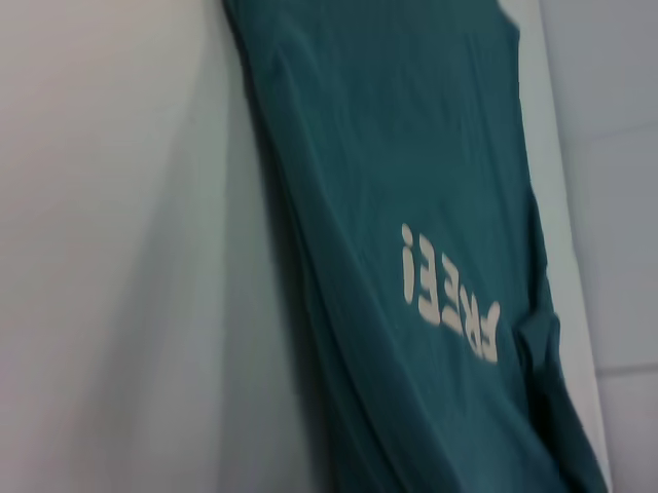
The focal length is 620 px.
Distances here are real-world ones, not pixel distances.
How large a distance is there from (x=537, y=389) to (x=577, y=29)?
0.800 m

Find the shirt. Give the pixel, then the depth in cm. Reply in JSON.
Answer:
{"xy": [411, 154], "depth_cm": 42.0}

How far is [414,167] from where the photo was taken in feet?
1.373

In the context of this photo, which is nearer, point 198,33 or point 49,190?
point 49,190

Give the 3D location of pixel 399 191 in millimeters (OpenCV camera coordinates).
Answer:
(48, -37, 387)

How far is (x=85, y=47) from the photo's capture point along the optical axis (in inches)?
7.69

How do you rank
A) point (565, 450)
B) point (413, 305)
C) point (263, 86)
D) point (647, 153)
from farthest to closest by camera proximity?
1. point (647, 153)
2. point (565, 450)
3. point (413, 305)
4. point (263, 86)

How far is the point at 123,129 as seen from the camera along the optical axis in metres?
0.202

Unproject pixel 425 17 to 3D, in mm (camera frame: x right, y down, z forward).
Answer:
(83, -189, 511)

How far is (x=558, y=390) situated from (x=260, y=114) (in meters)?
0.415

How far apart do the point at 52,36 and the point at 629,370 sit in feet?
2.951

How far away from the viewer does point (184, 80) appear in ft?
0.766

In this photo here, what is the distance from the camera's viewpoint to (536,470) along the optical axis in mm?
492

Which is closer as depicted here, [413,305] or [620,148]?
[413,305]

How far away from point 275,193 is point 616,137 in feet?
2.965

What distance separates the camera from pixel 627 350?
2.948 ft

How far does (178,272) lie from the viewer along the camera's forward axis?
211 millimetres

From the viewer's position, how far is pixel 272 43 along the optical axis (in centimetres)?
28.0
